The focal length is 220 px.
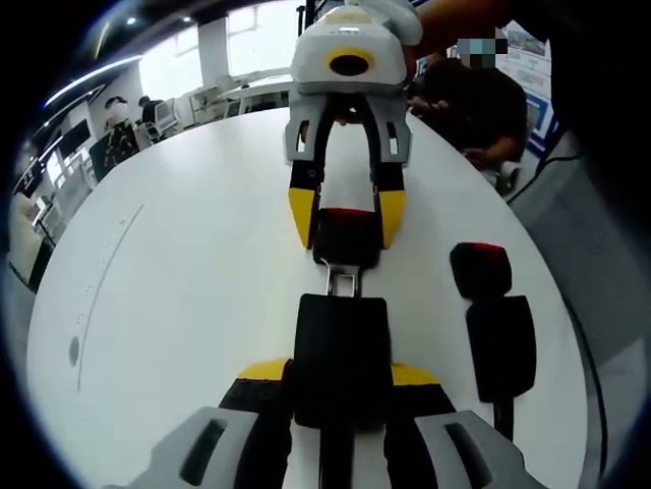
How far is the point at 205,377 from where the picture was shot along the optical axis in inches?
4.43

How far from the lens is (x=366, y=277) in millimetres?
164

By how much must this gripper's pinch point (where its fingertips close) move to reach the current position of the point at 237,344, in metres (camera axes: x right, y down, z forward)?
(-0.072, -0.001, 0.014)

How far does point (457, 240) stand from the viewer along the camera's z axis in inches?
7.48

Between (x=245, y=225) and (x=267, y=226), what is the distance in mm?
24

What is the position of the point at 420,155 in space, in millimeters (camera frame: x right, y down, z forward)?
(138, -174, 303)

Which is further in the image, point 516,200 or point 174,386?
point 516,200

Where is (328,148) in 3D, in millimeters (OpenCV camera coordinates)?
(-13, -176, 302)

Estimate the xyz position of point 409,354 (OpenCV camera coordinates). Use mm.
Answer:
(48, 61, 128)

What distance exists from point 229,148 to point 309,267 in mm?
321

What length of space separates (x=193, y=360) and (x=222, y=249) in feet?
0.337

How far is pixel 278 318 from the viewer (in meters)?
0.143

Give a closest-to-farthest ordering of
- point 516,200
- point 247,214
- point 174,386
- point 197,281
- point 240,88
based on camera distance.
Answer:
point 174,386, point 197,281, point 247,214, point 516,200, point 240,88

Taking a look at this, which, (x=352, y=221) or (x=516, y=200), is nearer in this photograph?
(x=352, y=221)

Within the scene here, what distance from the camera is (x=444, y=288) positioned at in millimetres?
158

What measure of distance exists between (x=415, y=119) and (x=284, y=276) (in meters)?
0.546

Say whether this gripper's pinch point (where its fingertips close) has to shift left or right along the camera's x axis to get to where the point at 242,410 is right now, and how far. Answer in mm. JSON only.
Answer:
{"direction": "left", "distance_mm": 38}

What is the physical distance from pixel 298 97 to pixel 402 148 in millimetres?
91

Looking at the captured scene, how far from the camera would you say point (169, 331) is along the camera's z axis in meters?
0.129

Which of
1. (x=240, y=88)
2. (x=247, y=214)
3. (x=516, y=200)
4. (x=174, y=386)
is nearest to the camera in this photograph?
(x=174, y=386)

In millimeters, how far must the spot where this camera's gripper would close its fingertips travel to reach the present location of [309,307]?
38

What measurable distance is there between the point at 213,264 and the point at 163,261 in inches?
2.74

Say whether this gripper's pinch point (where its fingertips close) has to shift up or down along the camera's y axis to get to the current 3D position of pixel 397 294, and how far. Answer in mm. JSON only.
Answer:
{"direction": "up", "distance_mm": 34}

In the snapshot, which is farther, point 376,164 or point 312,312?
point 376,164

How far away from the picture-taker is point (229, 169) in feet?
0.889

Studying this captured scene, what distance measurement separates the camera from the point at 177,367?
0.370 ft

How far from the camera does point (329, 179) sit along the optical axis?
24.4 cm
